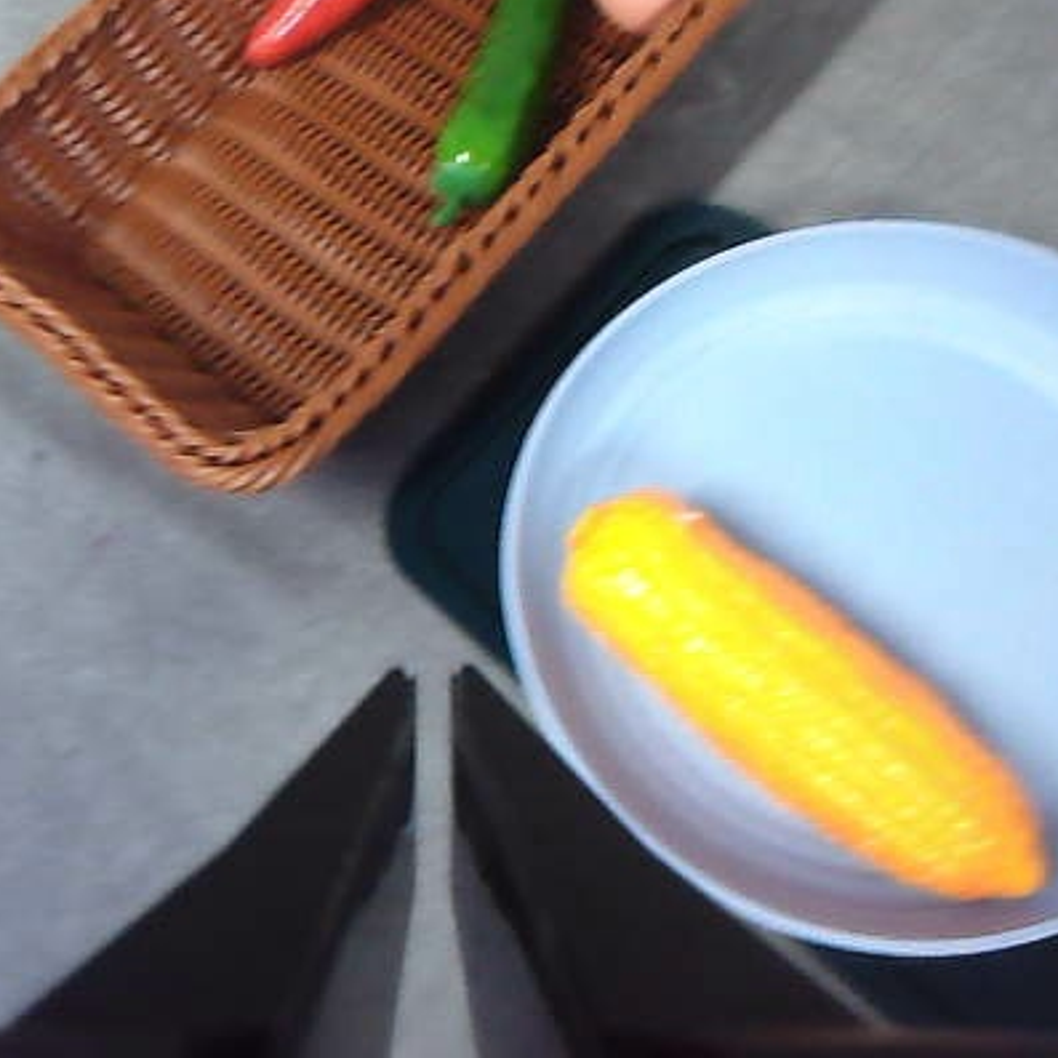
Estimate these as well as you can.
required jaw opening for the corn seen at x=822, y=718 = 0.045m
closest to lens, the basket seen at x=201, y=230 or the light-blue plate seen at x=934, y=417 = the light-blue plate
